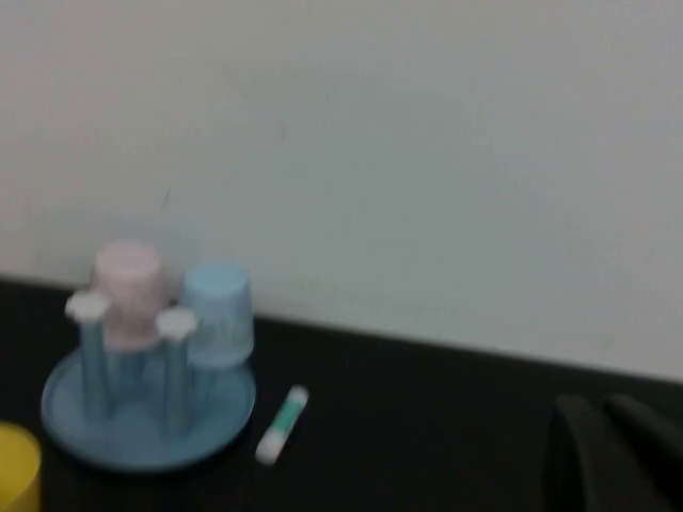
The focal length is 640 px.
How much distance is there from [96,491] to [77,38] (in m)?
0.393

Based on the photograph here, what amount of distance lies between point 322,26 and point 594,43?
0.232m

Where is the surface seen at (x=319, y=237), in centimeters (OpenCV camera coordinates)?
(-1.4, -2.8, 67.2)

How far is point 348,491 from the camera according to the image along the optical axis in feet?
1.766

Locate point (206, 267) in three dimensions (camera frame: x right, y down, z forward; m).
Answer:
(-0.110, 0.003, 0.561)

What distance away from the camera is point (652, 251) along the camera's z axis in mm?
646

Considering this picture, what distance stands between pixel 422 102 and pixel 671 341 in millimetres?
383

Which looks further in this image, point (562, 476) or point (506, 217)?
point (506, 217)

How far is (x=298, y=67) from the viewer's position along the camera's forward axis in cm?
58.3

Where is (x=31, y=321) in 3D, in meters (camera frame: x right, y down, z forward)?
(-0.304, 0.059, 0.657)

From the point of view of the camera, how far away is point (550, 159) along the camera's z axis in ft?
1.989

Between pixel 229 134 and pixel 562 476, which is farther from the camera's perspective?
pixel 229 134

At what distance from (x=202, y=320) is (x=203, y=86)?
22.2cm

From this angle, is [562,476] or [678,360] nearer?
[562,476]

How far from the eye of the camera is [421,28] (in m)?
0.558

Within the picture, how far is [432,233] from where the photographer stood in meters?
0.657

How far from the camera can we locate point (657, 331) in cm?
69.6

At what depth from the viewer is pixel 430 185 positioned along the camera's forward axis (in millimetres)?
630

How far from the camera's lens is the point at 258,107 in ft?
1.985

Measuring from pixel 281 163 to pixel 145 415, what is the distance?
10.45 inches

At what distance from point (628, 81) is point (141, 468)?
0.523m
